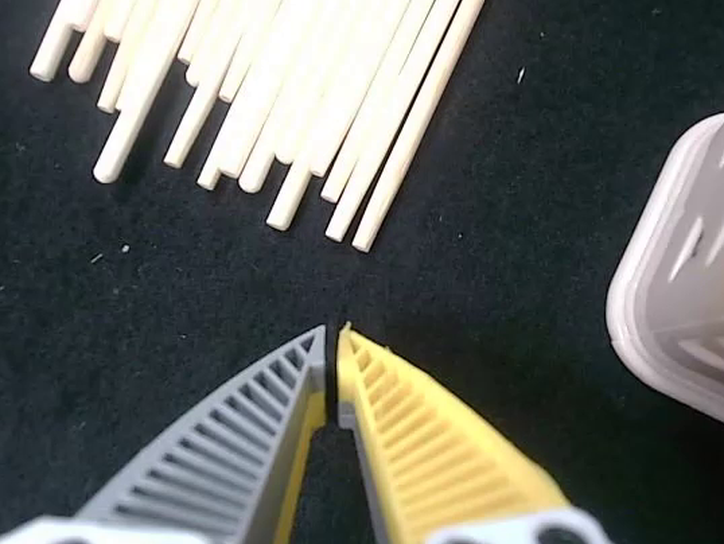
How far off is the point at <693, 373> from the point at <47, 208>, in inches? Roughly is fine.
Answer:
6
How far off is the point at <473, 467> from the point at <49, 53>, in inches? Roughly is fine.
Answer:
6
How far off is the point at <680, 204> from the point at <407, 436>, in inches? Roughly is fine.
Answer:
4
